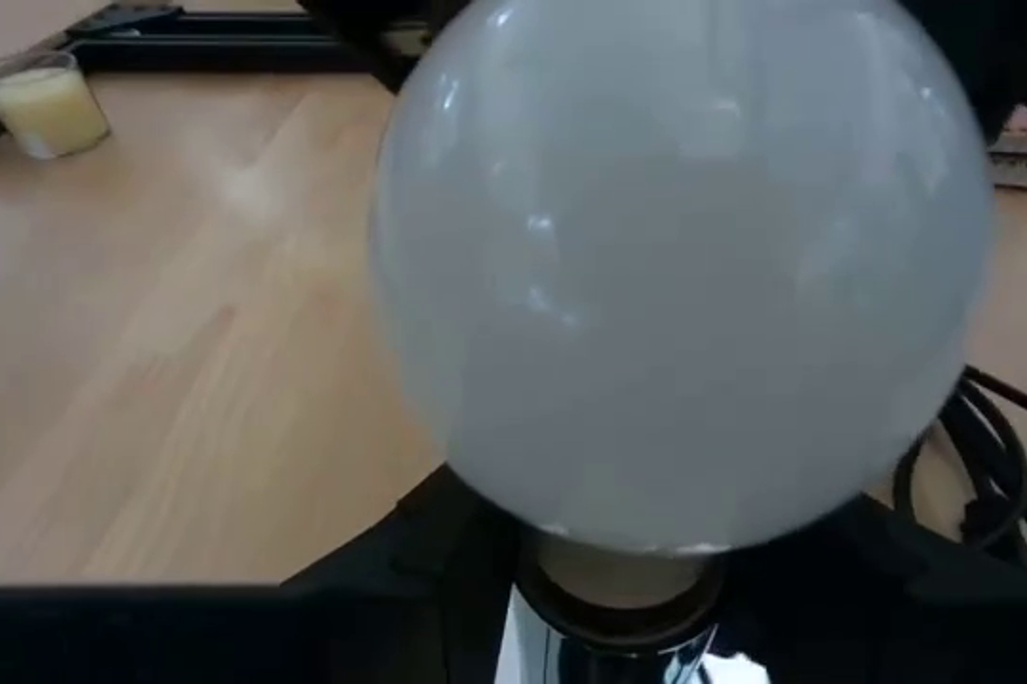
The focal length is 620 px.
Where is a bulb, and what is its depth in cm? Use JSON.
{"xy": [681, 208], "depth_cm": 4.9}
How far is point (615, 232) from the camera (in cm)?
5.0
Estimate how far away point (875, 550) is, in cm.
6.4
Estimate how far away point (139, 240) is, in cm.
29.3
